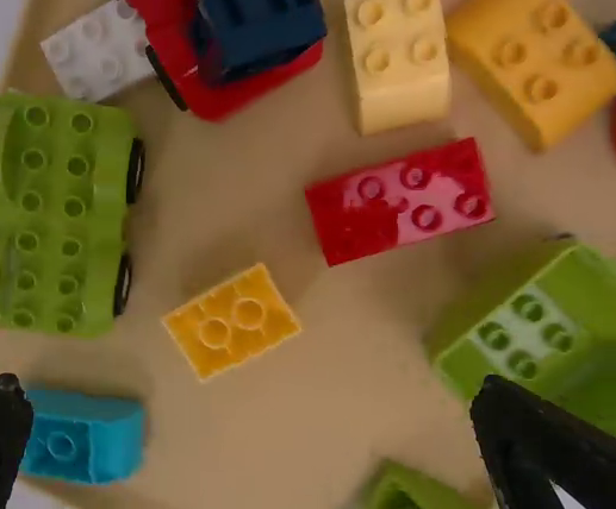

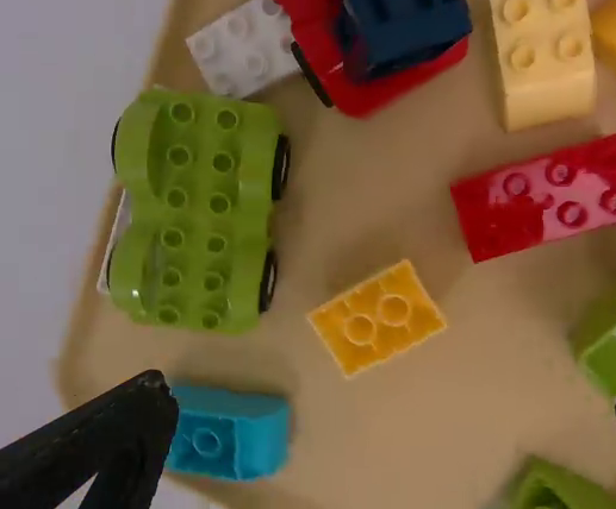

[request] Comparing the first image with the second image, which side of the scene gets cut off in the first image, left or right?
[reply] Left
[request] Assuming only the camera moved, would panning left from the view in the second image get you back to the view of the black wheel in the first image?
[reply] No
